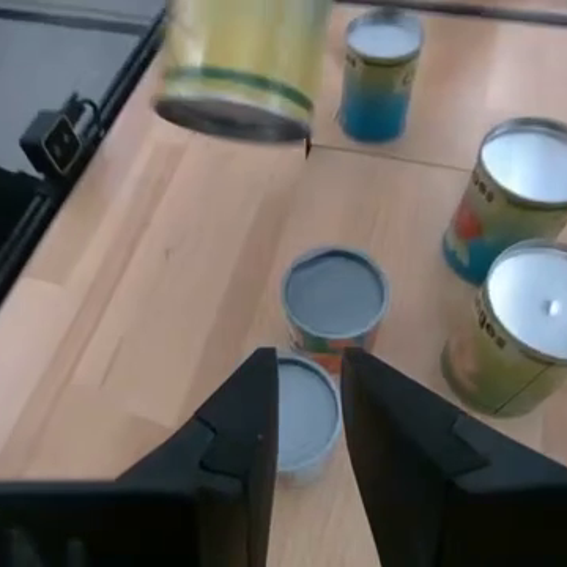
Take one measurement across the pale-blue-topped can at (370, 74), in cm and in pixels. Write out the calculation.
True size ≈ 6.0 cm
Opposite edges: (345, 72), (414, 78)
Size in the image = √((414 − 345)² + (78 − 72)²) = 69 px
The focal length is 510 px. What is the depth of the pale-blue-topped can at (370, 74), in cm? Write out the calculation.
Distance from the camera = focal length × true size ÷ size in the image = 510 × 6.0 ÷ 69 = 44.3 cm
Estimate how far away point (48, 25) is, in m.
2.056
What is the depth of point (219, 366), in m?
0.400
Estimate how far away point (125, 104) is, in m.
0.566
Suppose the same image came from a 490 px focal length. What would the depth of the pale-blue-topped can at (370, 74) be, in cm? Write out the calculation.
Distance from the camera = focal length × true size ÷ size in the image = 490 × 6.0 ÷ 69 = 42.6 cm
